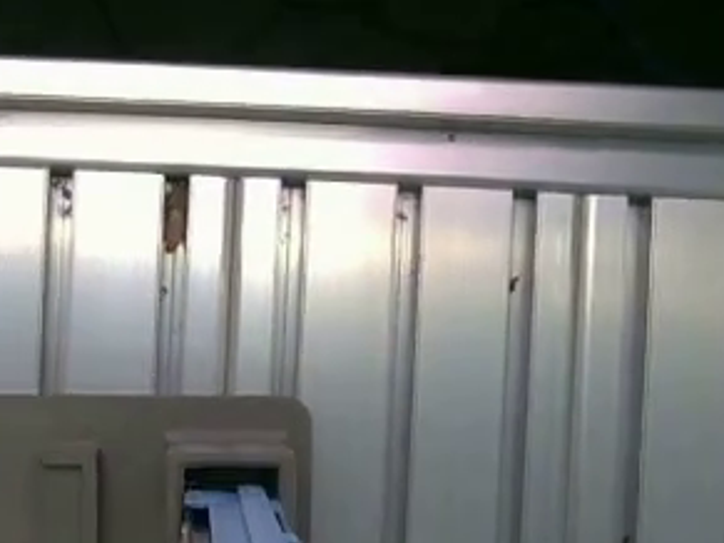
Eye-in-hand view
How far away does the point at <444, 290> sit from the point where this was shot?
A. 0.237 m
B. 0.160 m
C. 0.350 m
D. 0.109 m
C
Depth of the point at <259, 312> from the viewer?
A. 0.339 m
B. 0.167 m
A
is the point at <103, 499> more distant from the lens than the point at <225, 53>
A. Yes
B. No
B
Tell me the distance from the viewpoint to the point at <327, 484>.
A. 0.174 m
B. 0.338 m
B
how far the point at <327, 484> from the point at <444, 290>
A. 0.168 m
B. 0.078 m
B
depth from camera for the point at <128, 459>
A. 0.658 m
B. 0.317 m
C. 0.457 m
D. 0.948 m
B
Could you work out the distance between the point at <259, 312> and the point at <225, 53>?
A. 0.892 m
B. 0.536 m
A
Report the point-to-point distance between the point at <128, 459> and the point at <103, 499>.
0.015 m
